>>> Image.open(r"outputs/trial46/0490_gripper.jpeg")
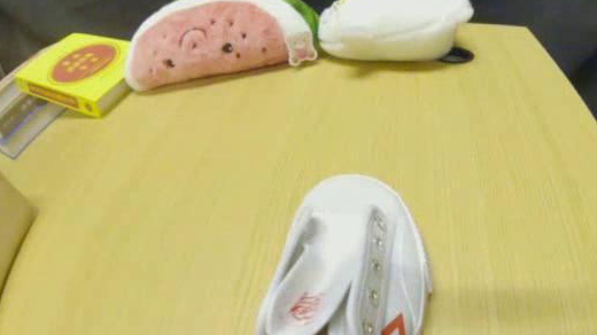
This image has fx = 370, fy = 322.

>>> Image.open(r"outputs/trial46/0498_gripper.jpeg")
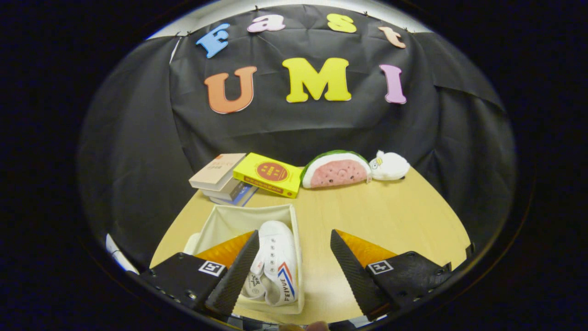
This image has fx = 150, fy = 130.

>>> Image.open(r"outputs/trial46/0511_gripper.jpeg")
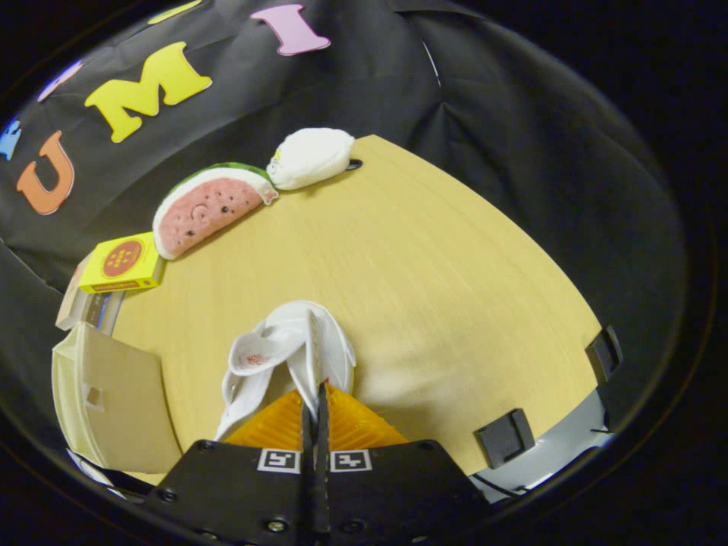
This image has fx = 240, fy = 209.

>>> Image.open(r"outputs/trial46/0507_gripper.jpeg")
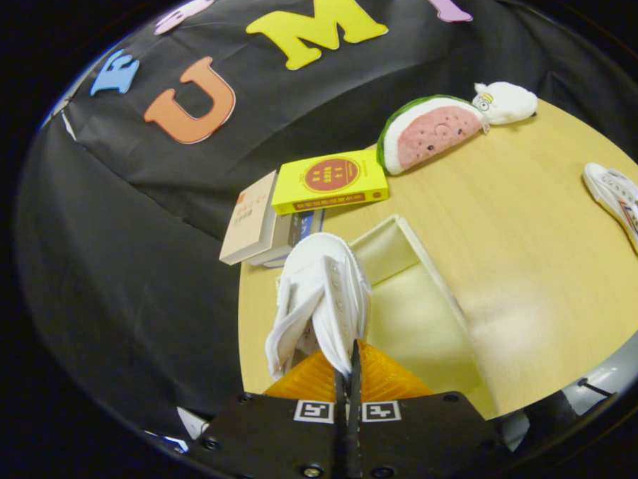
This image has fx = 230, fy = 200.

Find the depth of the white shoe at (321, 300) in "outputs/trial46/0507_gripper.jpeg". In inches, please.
approx. 5.4 inches

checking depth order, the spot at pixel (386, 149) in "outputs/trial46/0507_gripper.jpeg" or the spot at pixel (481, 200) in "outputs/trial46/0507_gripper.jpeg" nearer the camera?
the spot at pixel (481, 200) in "outputs/trial46/0507_gripper.jpeg"

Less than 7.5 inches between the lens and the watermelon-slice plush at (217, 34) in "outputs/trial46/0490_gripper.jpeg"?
no

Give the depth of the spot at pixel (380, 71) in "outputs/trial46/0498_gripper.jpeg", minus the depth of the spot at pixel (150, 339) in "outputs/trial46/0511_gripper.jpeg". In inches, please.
10.3 inches

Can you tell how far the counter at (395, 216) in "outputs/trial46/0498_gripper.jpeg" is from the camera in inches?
approx. 16.0 inches

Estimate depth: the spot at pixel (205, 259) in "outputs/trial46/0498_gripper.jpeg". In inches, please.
approx. 2.9 inches

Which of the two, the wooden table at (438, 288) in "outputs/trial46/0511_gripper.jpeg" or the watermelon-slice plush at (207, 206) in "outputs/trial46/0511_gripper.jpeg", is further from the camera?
the watermelon-slice plush

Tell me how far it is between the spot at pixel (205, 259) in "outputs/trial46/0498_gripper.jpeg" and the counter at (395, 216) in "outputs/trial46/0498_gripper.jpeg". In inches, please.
approx. 21.1 inches

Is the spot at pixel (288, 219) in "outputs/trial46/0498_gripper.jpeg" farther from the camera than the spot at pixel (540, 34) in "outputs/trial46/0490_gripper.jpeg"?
no

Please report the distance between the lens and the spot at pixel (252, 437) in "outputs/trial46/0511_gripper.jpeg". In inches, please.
approx. 2.9 inches

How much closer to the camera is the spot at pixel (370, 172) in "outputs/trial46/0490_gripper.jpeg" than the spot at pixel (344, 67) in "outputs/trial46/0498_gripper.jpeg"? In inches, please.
11.7 inches

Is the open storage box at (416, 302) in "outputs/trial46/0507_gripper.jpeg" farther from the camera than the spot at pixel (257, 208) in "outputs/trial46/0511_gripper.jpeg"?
no

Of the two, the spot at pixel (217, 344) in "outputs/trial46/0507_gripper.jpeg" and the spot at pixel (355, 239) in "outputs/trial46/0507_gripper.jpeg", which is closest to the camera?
the spot at pixel (355, 239) in "outputs/trial46/0507_gripper.jpeg"

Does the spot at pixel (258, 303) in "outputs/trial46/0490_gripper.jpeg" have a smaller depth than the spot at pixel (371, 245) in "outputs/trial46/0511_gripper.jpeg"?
yes

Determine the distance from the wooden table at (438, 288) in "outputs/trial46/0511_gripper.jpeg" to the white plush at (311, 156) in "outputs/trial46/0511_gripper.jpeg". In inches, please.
approx. 14.2 inches

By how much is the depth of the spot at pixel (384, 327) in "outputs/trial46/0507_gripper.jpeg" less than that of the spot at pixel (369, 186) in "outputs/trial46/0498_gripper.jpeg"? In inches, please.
10.1 inches

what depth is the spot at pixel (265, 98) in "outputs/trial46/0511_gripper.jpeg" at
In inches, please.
approx. 18.9 inches

